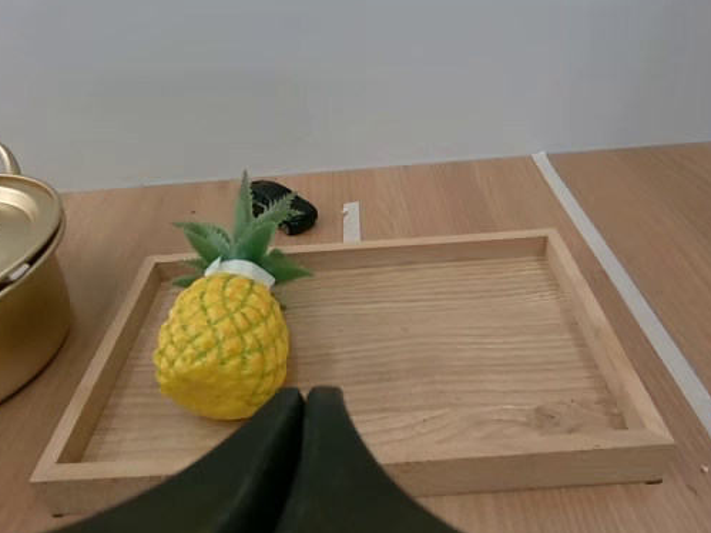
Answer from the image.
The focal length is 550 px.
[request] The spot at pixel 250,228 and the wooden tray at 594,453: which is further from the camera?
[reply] spot at pixel 250,228
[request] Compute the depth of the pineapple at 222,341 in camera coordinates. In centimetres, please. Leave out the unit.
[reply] 23.1
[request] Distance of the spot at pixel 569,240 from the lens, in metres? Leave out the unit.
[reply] 0.371
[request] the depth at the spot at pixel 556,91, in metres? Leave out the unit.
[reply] 0.445
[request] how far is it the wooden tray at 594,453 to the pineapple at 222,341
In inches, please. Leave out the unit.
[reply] 6.2
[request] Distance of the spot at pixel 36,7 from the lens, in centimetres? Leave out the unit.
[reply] 40.5
